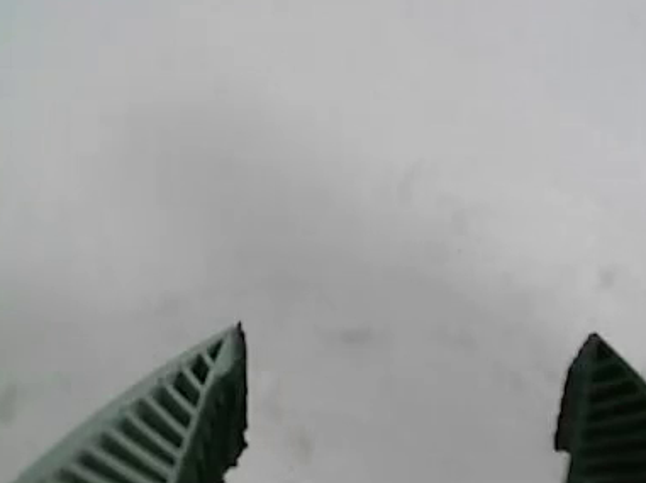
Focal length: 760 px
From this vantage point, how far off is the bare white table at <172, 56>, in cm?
Depth: 27.1 cm.
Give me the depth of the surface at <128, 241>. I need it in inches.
Looks like 9.3 in.
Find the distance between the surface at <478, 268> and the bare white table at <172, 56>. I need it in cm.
About 13.1 cm.
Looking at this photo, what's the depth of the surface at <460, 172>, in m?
Around 0.256 m.
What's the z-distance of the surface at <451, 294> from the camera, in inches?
About 9.3 in.
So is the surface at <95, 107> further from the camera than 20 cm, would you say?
yes
